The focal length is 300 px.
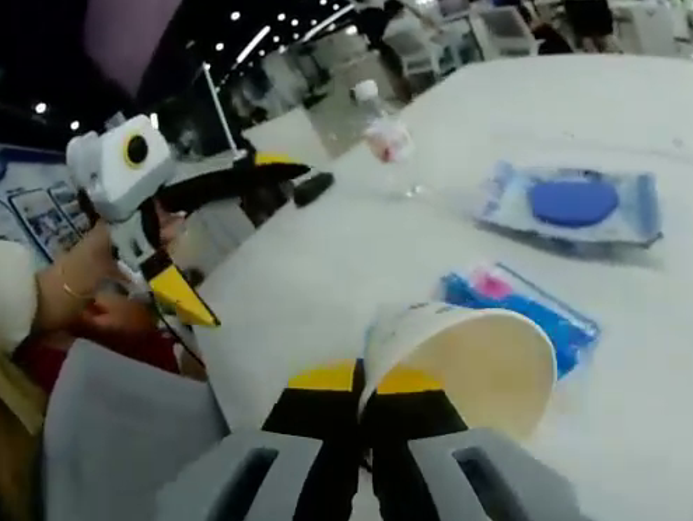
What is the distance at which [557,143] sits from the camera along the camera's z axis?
1.077 feet

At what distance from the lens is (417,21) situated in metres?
2.048

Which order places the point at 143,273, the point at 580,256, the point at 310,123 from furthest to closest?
the point at 310,123 → the point at 580,256 → the point at 143,273

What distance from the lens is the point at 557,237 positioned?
22.3 centimetres

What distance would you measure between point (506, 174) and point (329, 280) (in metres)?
0.259

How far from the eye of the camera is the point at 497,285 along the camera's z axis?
24.2 cm

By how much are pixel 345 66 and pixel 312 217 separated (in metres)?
4.914

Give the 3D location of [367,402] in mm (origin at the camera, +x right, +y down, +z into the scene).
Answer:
(6, 43, 81)

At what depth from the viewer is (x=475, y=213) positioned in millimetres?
327

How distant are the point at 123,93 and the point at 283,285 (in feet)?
3.039

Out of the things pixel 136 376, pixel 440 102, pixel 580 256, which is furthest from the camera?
pixel 440 102

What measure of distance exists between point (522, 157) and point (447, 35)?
303.2 cm

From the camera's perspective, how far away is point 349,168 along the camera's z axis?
0.615 m

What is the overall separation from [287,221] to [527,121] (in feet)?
1.608

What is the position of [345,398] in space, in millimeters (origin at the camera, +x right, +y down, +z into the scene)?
(-1, 41, 82)

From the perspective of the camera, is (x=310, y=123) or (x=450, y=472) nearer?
(x=450, y=472)

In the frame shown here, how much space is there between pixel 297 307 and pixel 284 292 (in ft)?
0.148

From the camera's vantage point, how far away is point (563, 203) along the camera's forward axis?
24.3 centimetres

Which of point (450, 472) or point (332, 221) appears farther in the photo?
point (332, 221)

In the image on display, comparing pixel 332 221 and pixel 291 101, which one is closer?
pixel 332 221

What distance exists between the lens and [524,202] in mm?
285

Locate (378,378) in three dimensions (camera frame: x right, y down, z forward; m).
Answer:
(0.009, 0.036, 0.084)

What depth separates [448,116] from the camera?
0.574 meters
